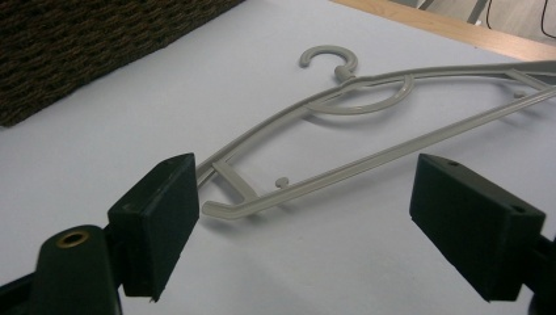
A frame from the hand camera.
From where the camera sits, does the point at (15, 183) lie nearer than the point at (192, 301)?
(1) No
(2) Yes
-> (1) No
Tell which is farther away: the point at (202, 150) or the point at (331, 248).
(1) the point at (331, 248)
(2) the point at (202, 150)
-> (2) the point at (202, 150)
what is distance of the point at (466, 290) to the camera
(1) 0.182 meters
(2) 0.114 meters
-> (1) 0.182 meters
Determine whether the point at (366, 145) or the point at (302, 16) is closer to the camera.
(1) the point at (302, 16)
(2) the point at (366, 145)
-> (2) the point at (366, 145)
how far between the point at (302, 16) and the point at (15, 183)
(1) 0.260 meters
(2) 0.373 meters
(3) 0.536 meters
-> (2) 0.373 meters
